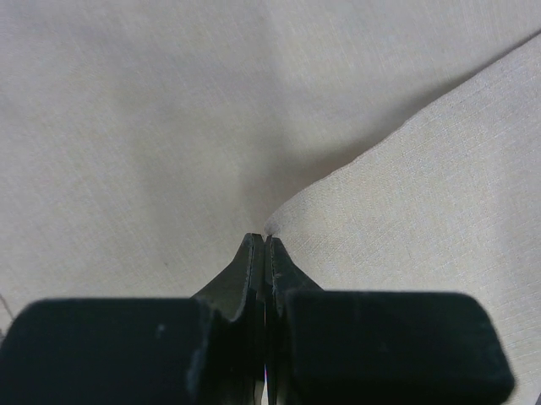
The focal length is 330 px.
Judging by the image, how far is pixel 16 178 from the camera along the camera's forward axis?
0.174 metres

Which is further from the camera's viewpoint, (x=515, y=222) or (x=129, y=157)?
(x=515, y=222)

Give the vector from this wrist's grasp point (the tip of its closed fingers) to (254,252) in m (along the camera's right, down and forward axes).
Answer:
(-0.003, -0.001, -0.030)

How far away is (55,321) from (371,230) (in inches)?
6.99

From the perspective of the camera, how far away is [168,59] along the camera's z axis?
0.560ft

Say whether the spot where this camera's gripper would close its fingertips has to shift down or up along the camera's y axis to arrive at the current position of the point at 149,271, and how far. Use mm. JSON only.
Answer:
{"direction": "down", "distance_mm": 20}

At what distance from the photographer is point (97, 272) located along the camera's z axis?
0.609 feet

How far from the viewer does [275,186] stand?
0.609ft

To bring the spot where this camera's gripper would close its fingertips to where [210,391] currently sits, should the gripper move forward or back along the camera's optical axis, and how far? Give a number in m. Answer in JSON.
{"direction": "back", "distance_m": 0.112}

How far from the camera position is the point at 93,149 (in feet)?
0.574

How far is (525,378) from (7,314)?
1.064 ft

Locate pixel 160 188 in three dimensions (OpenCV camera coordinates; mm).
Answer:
(-61, -9, 181)

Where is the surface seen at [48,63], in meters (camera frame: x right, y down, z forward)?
(-0.113, -0.072, 0.167)

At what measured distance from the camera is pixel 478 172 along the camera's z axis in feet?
0.630

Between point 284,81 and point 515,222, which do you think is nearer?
point 284,81

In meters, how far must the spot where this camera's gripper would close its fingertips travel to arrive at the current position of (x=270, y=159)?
0.055

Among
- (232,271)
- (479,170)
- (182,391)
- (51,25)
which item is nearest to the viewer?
(182,391)

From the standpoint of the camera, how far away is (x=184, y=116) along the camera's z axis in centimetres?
17.6

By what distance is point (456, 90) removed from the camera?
0.183 meters

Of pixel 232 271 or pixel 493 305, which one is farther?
pixel 493 305

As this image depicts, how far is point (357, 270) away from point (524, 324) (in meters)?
0.122

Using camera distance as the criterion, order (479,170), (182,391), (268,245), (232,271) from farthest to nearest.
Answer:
(479,170) → (268,245) → (232,271) → (182,391)

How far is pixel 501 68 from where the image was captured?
18.3 cm

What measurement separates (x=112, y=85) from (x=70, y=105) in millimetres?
24

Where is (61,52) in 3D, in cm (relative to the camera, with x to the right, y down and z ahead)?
(-10.7, -7.7, 16.6)

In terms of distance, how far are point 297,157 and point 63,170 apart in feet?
0.412

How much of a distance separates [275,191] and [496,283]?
5.97 inches
